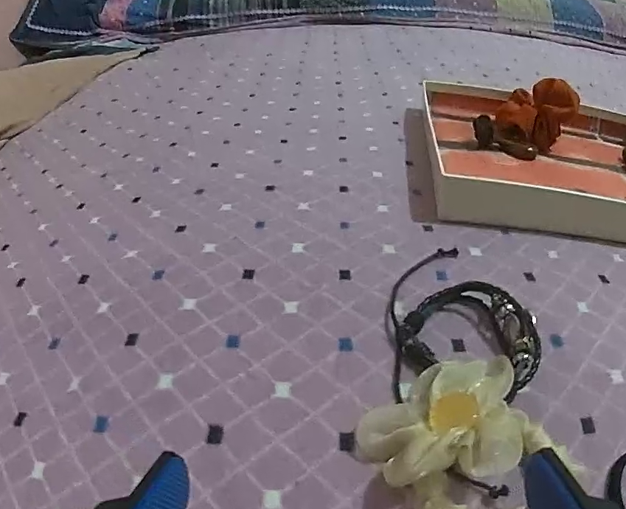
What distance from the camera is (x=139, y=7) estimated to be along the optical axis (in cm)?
101.6

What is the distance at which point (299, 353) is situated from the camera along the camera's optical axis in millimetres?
206

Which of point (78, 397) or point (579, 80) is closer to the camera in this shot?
point (78, 397)

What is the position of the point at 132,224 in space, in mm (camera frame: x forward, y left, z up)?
(310, 130, 25)

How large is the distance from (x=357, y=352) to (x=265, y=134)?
0.288m

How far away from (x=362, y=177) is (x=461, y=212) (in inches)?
3.57

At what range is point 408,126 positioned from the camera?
442mm

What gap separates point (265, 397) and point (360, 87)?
0.470 meters

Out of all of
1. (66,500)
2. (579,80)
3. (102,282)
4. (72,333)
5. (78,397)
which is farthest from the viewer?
(579,80)

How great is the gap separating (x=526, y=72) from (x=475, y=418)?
674mm

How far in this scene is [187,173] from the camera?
36.9 centimetres

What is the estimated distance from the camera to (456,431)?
5.59 inches

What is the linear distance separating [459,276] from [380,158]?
0.163 meters

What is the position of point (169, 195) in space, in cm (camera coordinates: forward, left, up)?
(34.0, 11.1, 4.8)

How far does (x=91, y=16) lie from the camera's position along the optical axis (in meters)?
1.025

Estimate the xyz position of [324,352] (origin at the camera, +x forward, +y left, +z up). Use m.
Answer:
(0.206, -0.005, -0.045)

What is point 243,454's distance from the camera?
6.47 inches

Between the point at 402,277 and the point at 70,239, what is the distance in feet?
0.784

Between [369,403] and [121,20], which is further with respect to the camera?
[121,20]

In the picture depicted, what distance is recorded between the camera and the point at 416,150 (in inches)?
15.51

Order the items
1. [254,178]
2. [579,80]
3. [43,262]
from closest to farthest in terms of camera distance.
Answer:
[43,262] → [254,178] → [579,80]

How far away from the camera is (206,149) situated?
40.9cm
